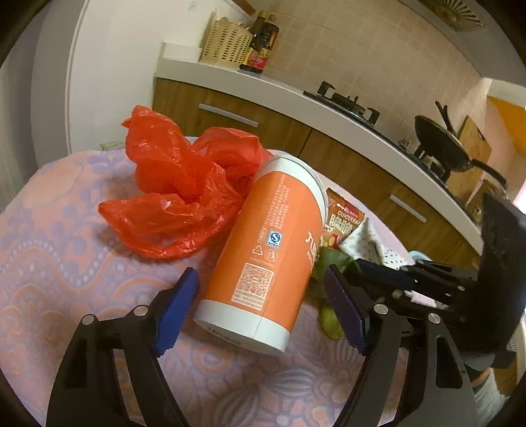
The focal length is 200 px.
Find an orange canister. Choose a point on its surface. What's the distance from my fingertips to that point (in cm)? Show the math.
Where the fingertips would meet: pixel (262, 270), depth ≈ 13.1 cm
Orange canister: pixel (263, 250), depth ≈ 9.9 cm
Forward = object depth - fingertip depth = 9.9 - 13.1 = -3.2 cm
Right of the fingertips ≈ 0.1 cm
Down from the fingertips ≈ -1.9 cm
Distance = sqrt(forward^2 + right^2 + down^2) = sqrt((-3.2)^2 + 0.1^2 + (-1.9)^2) = 3.7 cm
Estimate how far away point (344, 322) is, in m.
0.08
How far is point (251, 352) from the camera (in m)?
0.11
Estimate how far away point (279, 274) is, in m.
0.10
